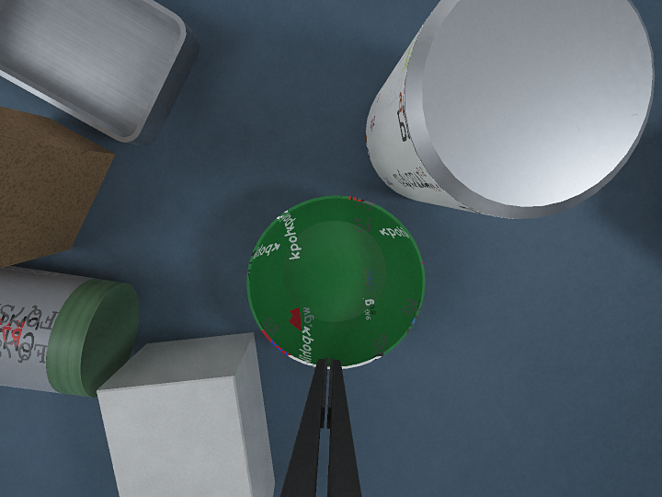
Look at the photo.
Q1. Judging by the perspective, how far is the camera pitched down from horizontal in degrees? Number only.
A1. 80

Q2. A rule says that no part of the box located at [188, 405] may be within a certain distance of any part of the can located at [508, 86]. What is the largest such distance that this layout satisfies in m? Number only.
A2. 0.116

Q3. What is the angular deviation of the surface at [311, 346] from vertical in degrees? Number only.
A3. 23

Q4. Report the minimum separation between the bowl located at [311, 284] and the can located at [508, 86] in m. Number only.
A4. 0.012

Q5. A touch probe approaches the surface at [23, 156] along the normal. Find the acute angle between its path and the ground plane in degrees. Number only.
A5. 0

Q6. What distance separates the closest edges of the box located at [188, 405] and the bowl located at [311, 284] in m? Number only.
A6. 0.016

